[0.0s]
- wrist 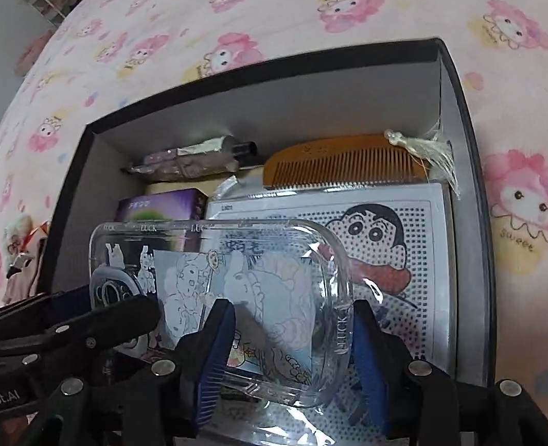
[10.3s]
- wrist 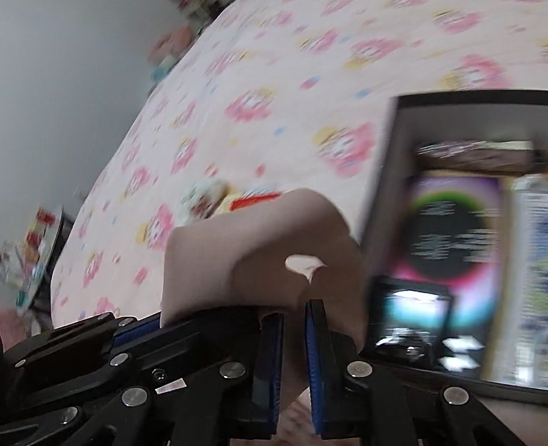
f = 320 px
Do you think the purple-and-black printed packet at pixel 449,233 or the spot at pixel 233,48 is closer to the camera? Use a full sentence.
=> The purple-and-black printed packet at pixel 449,233 is the nearer one.
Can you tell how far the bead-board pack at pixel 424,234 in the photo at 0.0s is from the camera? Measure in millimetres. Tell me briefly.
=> The depth is 173 millimeters.
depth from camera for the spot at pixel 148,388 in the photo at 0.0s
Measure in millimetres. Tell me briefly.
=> Depth: 68 millimeters.
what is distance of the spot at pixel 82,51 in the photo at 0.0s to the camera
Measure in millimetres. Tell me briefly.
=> Maybe 550 millimeters.
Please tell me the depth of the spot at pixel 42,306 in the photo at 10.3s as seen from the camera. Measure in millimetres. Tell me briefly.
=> Roughly 1263 millimeters.
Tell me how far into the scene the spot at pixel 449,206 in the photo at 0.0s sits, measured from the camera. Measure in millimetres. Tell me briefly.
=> It's 174 millimeters away.
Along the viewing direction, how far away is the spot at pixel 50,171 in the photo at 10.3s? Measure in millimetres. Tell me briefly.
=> Close to 1622 millimeters.
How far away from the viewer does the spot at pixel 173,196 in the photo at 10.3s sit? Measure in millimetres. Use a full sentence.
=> The camera is 559 millimeters from the spot at pixel 173,196 in the photo at 10.3s.
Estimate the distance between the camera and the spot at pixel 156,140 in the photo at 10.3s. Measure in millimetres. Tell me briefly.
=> Estimated at 740 millimeters.
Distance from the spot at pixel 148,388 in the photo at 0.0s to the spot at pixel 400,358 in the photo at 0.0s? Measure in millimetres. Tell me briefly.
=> It's about 70 millimeters.
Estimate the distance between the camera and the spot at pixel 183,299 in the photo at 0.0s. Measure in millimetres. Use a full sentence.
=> The spot at pixel 183,299 in the photo at 0.0s sits about 139 millimeters away.
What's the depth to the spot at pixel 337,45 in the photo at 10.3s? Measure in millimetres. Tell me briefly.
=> 535 millimeters.
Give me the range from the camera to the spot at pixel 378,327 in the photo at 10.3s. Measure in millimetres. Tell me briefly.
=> I'd estimate 241 millimeters.
